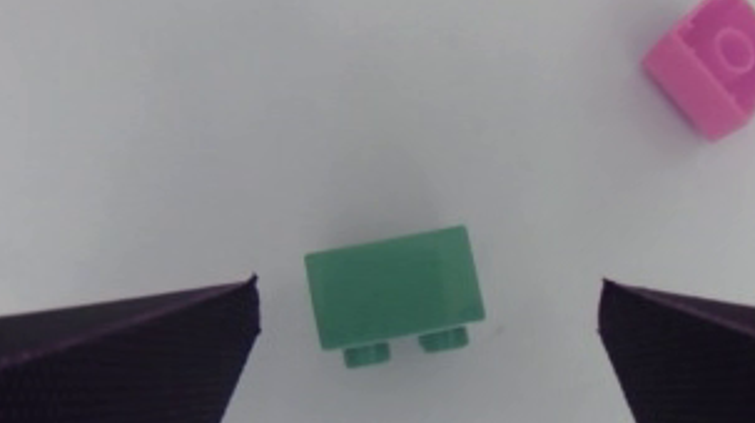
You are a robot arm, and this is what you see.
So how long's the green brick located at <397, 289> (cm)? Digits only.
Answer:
3.1
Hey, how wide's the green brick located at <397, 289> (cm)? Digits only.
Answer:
1.8
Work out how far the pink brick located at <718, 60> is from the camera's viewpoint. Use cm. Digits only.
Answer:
13.6
